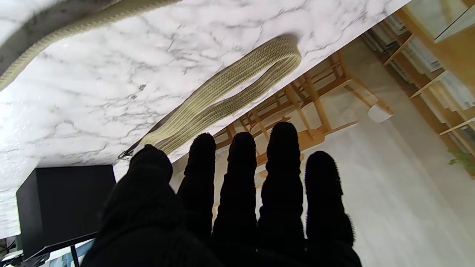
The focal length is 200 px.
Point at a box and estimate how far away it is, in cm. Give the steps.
Position in the image: (62, 200)
Endpoints: (18, 214), (100, 206)
Apparent span = sqrt((100 - 18)^2 + (214 - 206)^2) = 82 px
Actual span ≈ 16.5 cm
Distance from the camera = focal length * actual span / apparent span = 200 * 16.5 / 82 = 40.2 cm
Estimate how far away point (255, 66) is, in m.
0.304
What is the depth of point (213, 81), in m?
0.322
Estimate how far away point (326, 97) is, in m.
0.602
